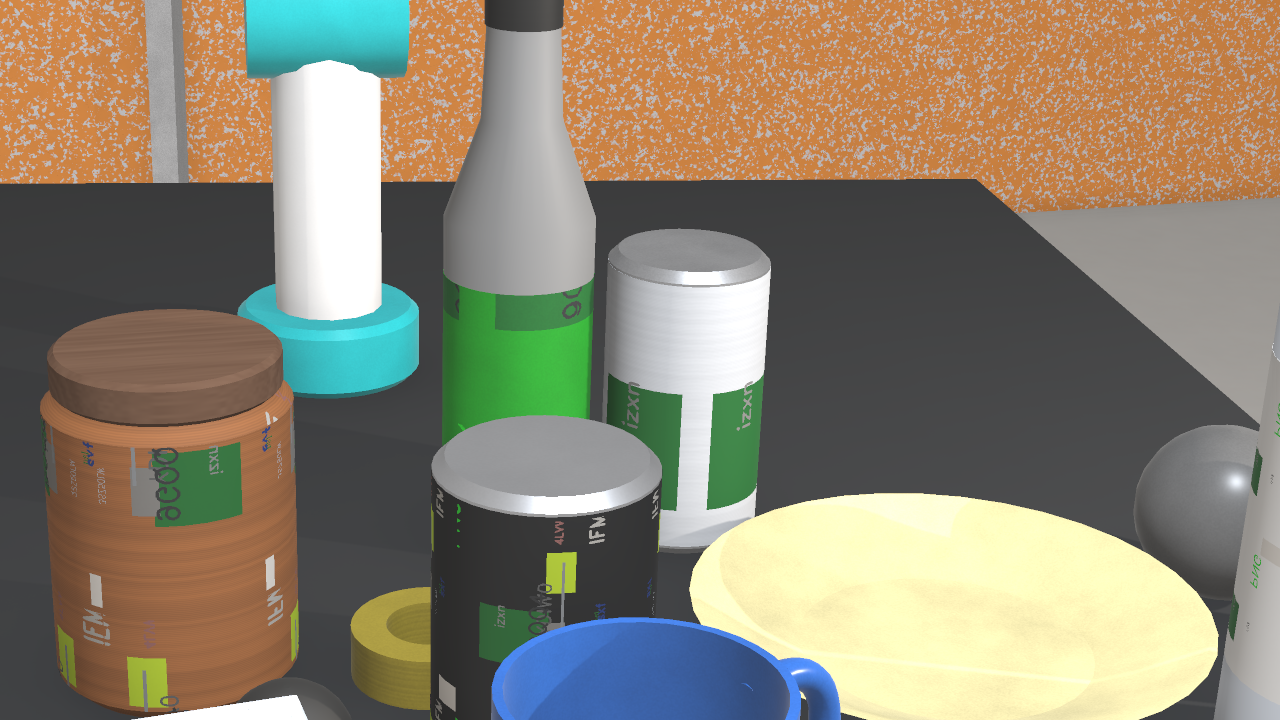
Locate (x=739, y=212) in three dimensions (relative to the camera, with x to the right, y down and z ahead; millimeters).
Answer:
(64, -95, 1308)

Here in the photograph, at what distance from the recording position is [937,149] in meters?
3.606

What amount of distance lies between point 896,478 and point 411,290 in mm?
341

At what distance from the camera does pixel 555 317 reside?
0.788 m

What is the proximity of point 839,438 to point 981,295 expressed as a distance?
24.5 centimetres

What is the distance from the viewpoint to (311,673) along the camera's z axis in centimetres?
73.2

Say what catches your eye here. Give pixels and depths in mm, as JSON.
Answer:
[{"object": "bottle", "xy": [518, 239], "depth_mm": 772}, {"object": "can", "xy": [690, 372], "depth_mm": 804}]

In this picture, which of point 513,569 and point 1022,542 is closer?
point 513,569

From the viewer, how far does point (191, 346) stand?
689mm

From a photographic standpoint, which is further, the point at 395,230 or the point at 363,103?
the point at 395,230

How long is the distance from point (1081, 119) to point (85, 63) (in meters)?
1.748

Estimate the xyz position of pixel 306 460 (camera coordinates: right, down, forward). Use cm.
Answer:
(-15.0, 4.5, 91.0)

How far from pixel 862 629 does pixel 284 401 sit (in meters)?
0.237

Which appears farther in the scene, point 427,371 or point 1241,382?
point 1241,382

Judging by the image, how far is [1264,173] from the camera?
384.8cm

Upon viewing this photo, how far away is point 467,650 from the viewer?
0.641m

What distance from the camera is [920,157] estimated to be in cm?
360.0

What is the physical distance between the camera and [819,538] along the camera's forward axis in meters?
0.820
